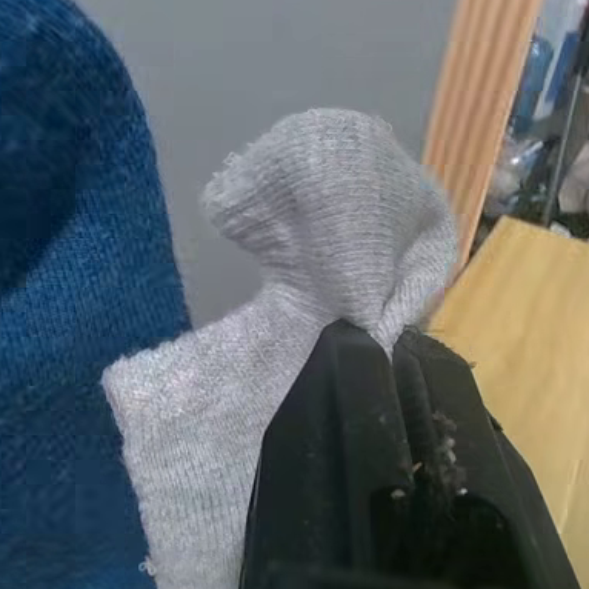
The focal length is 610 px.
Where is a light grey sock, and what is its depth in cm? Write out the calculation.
Position in the image: (343, 220)
Edges: (149, 538), (388, 128)
Span in the image = √((388 - 149)² + (538 - 128)²) = 475 px
Real span ≈ 7.6 cm
Depth = focal length × real span / span in the image = 610 × 7.6 / 475 = 9.8 cm
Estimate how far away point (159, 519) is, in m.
0.094
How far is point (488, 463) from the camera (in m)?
0.065
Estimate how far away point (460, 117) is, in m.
0.385
